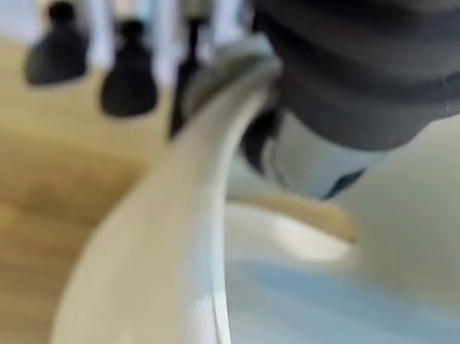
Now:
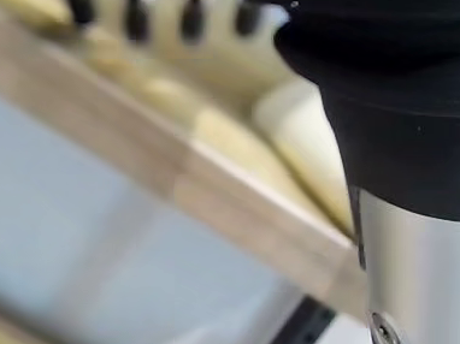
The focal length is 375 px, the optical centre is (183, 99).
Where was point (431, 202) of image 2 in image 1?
on the gripper
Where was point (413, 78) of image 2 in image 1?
on the gripper
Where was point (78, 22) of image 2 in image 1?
moved
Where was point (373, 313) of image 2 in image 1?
moved
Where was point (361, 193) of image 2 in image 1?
on the gripper
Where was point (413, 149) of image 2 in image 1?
on the gripper
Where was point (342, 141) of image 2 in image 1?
on the gripper
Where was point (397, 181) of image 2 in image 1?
on the gripper
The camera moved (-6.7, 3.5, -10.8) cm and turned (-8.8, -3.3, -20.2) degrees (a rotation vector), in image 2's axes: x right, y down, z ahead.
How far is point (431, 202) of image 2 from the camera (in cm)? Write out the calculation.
In image 1: it moves with the camera, so can't triangulate
Estimated depth: about 8.3 cm
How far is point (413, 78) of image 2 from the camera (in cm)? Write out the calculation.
In image 1: it moves with the camera, so can't triangulate
Estimated depth: about 6.6 cm
